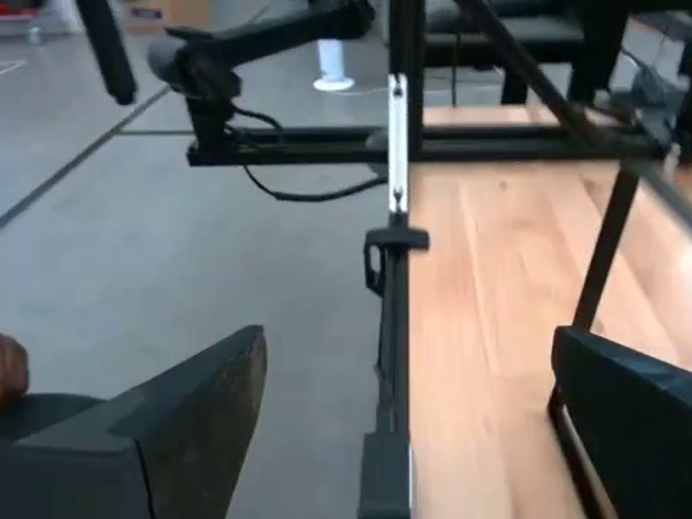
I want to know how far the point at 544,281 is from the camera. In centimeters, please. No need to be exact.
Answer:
That's 39 centimeters.
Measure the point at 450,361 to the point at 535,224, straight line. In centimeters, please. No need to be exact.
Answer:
That's roughly 20 centimeters.
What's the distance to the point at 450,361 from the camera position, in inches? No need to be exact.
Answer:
Around 13 inches.
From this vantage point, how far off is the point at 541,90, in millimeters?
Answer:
Somewhere near 506 millimeters.
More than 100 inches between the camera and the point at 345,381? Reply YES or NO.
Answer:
NO
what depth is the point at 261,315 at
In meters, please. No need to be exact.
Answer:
Roughly 1.54 meters from the viewpoint.
